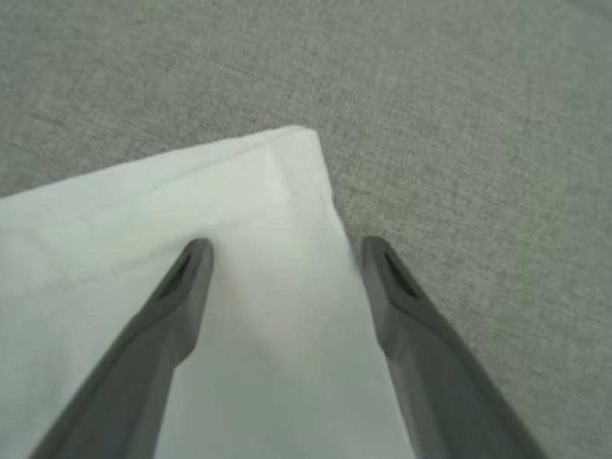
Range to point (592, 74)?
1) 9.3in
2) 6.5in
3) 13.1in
2
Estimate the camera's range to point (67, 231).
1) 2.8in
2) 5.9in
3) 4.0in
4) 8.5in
3
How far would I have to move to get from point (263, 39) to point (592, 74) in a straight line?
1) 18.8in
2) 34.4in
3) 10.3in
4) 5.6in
4
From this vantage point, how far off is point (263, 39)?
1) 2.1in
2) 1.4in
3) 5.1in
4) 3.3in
3
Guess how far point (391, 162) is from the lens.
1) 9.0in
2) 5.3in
2
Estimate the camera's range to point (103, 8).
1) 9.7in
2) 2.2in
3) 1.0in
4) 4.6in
4
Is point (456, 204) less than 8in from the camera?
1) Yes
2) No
1
